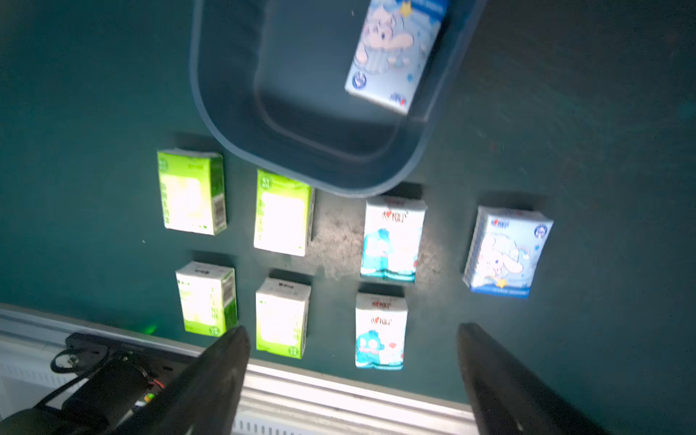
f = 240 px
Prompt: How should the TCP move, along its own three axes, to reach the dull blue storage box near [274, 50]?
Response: The hand-frame displacement from the fingertips to the dull blue storage box near [274, 50] is 6.4 cm left, 10.5 cm up and 17.5 cm forward.

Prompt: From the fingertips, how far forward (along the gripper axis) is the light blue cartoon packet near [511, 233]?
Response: The light blue cartoon packet near [511, 233] is 11.6 cm ahead.

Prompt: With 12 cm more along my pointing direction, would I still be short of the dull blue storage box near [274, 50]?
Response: yes

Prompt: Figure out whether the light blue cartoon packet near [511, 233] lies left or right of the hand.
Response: From what I can see, right.

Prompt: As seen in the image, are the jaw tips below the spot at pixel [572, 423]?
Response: No.

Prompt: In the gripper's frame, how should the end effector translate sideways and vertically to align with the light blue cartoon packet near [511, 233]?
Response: In gripper coordinates, pointing the fingers straight at the light blue cartoon packet near [511, 233] calls for a shift of 13.9 cm right and 2.6 cm down.

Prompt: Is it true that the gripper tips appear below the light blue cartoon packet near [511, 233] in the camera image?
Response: Yes.

